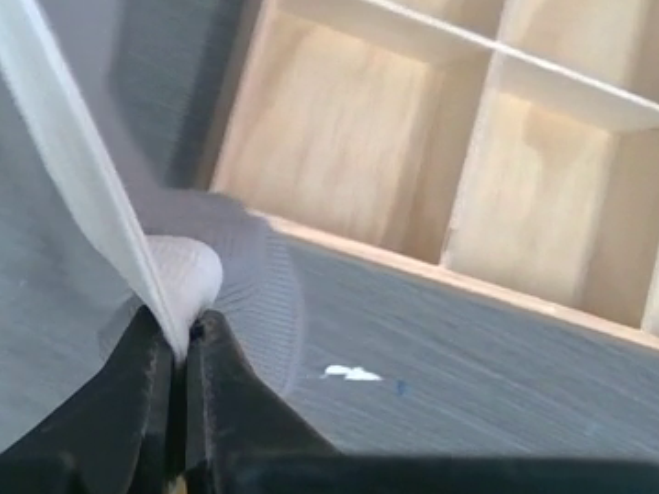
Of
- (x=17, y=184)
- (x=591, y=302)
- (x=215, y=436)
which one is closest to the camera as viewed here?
(x=215, y=436)

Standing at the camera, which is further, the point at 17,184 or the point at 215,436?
the point at 17,184

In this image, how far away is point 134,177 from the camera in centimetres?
36.9

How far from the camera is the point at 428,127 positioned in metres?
0.420

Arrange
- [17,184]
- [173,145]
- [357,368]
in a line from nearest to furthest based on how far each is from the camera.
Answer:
[17,184] < [173,145] < [357,368]

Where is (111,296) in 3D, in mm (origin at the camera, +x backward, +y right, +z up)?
(-365, -103, -24)

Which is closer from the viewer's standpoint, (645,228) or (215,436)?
(215,436)

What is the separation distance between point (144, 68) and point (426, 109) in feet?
0.481

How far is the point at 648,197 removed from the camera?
43.2 centimetres

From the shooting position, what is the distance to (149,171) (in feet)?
1.219

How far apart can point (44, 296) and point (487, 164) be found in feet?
0.775

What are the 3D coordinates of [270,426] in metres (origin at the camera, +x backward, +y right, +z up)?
(-0.088, -0.007, -0.020)

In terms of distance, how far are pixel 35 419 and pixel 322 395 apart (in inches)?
5.52

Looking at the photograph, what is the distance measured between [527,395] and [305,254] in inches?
5.70

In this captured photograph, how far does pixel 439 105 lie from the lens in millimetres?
416

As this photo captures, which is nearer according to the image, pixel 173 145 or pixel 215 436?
pixel 215 436

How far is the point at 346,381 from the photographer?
40.8cm

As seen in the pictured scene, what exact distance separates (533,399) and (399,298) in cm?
9.4

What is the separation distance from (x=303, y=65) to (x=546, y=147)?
0.141 m

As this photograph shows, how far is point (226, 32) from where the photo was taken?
38.6cm

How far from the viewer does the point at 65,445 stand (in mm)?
79

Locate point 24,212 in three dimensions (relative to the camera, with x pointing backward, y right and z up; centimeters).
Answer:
(-35.1, -14.1, 1.6)

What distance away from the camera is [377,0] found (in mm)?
366
